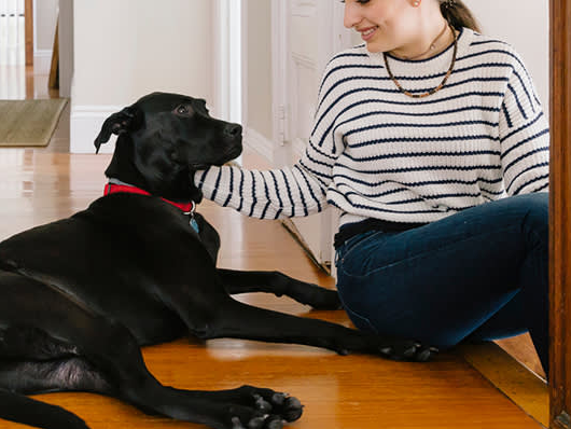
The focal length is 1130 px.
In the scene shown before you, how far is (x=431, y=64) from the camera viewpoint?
2110 millimetres

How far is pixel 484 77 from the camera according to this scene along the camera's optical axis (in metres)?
2.05

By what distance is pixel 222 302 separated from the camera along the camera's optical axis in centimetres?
211

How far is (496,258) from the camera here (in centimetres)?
190

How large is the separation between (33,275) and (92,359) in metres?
0.23

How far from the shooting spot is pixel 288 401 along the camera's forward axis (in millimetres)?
1773

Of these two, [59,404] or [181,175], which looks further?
[181,175]

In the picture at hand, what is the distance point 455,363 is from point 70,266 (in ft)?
2.39

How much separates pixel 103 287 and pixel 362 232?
0.50 m

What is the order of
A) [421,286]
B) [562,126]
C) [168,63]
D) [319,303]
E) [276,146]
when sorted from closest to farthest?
[562,126]
[421,286]
[319,303]
[276,146]
[168,63]

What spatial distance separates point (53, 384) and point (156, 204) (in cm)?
44

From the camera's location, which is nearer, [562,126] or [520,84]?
[562,126]

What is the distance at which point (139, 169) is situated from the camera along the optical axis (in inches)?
88.9

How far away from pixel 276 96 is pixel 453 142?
1.51 m

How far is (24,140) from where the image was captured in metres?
5.71

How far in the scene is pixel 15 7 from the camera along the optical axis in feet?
42.1

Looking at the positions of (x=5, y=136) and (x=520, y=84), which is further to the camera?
(x=5, y=136)

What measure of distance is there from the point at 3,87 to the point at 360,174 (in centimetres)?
734

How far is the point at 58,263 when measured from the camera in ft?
6.54

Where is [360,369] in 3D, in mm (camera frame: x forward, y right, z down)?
(2068, 136, 280)

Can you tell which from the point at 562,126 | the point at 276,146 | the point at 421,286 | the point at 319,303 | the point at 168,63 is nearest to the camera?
the point at 562,126

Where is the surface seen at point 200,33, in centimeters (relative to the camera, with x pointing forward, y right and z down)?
(555, -42, -90)

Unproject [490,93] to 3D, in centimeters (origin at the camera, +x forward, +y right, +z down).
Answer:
(204, 37, -22)
